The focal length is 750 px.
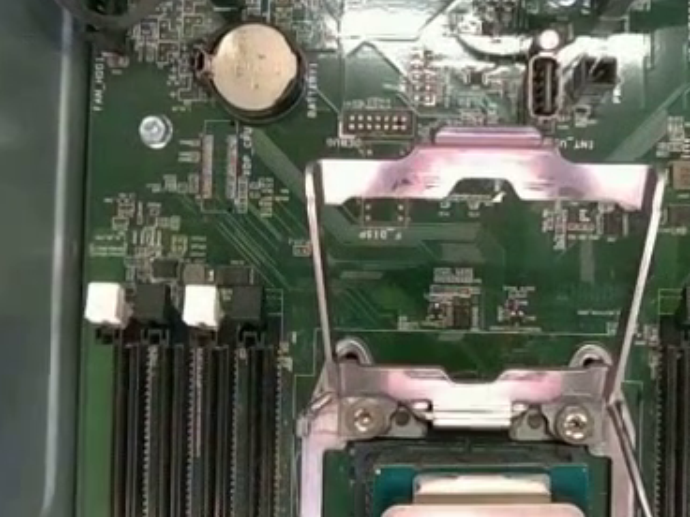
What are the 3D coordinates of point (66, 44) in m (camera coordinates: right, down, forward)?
(-0.062, -0.048, 0.176)

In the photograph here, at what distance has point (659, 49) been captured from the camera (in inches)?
6.54

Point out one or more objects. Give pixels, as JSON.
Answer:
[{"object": "cpu cover", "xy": [488, 173]}]

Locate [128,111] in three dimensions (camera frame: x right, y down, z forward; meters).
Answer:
(-0.050, -0.034, 0.181)

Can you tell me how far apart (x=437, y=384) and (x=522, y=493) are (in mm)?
30

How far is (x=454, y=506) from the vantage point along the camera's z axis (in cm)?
15.1

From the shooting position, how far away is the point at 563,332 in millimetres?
166

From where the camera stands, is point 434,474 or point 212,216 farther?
point 212,216

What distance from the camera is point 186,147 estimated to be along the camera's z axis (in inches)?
7.04

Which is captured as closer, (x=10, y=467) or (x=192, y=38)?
(x=10, y=467)

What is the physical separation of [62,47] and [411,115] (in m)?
0.08

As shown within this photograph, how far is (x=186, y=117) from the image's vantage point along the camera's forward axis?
0.18 m

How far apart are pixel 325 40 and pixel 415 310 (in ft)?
0.22

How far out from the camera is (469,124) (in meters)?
0.17

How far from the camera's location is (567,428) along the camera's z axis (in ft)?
0.53

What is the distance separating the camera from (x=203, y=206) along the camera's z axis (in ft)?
0.58

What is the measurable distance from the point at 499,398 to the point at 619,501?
0.04m
